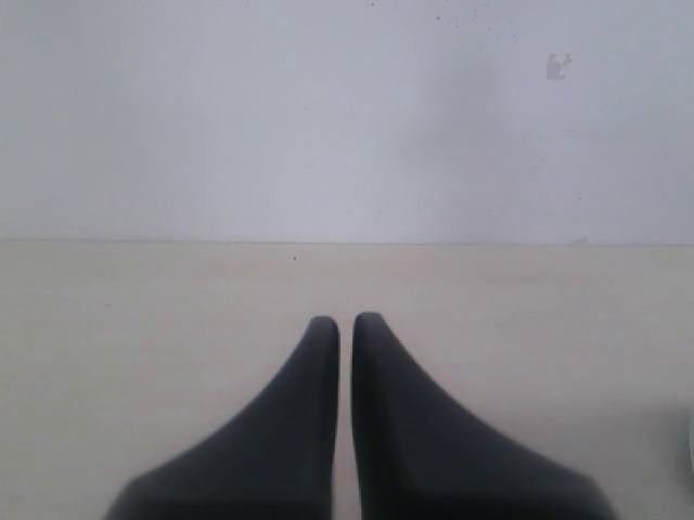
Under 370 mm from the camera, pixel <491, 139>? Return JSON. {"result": false}
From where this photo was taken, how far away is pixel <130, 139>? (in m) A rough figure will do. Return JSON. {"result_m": 0.64}
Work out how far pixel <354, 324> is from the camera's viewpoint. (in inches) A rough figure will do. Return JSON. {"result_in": 4}
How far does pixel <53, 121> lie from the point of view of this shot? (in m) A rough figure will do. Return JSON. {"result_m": 0.63}
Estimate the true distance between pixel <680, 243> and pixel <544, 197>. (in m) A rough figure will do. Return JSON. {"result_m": 0.21}
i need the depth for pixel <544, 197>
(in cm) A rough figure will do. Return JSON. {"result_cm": 70}
